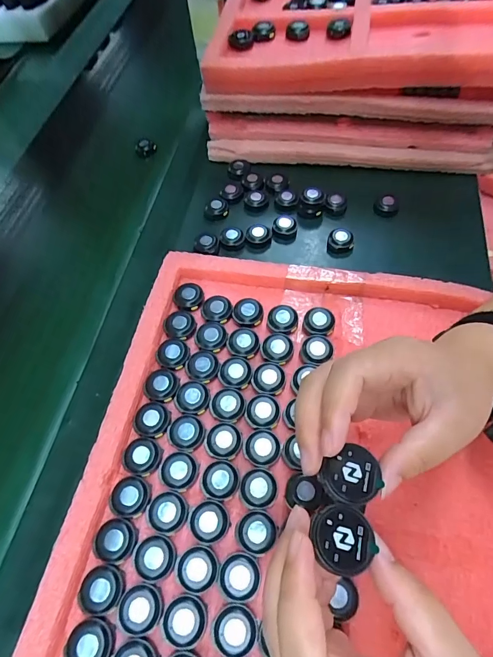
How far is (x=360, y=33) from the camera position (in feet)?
1.53

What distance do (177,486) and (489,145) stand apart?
52.6 centimetres

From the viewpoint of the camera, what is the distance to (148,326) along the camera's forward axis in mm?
363

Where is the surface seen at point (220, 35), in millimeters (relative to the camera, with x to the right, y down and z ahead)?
(-34, -374, 492)

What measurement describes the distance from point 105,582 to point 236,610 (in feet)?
0.30

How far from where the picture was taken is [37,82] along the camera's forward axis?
784mm

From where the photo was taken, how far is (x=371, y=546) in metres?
0.18

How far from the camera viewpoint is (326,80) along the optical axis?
44.1 centimetres

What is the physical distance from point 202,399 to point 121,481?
0.09 m

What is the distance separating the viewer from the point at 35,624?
9.98 inches

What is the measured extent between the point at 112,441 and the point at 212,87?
42.8 cm

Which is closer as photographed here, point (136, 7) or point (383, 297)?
point (383, 297)

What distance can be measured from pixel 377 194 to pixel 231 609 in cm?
47.7

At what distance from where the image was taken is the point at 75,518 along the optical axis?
0.28m

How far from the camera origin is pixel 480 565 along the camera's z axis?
27.5 centimetres

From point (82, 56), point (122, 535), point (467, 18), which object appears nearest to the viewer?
point (122, 535)

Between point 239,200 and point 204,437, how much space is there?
0.31 m

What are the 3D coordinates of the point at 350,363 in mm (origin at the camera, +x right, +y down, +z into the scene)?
(52, 18, 192)

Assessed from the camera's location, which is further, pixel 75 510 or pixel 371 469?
pixel 75 510

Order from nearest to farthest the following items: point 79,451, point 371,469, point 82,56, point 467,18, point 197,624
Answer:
point 371,469 < point 197,624 < point 79,451 < point 467,18 < point 82,56

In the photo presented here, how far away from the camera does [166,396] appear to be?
0.34 metres

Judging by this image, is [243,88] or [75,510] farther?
[243,88]

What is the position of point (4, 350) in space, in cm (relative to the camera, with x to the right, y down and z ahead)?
(-34.2, 3.1, 54.3)
